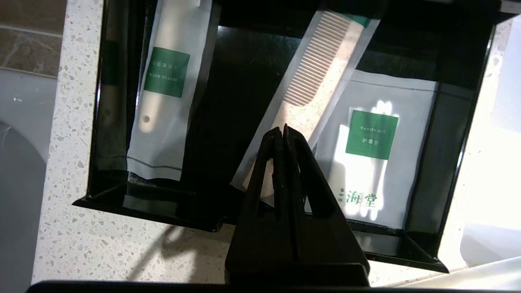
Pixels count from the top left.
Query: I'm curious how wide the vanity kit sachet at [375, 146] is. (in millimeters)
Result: That'd be about 63 mm.
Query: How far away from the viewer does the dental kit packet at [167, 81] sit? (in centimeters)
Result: Somewhere near 17.1 cm.
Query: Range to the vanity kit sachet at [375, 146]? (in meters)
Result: 0.172 m or so.
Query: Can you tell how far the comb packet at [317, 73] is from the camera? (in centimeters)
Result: That's 17.2 cm.
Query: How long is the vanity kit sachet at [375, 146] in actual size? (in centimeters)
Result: Roughly 9.7 cm.
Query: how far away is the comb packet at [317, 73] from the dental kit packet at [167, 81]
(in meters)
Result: Roughly 0.097 m in a straight line.
